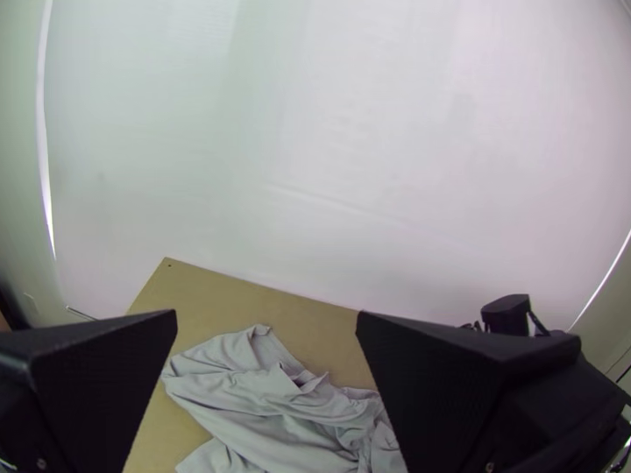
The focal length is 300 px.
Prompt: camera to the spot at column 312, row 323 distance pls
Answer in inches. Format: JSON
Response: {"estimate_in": 25.2}

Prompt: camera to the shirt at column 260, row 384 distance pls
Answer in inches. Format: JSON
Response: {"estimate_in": 16.9}

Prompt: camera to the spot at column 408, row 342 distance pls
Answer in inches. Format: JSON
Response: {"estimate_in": 3.0}

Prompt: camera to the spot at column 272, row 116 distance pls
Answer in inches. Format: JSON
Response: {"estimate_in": 20.2}

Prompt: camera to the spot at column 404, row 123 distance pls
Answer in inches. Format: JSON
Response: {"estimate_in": 20.5}

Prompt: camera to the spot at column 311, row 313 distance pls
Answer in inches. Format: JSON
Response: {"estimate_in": 26.3}

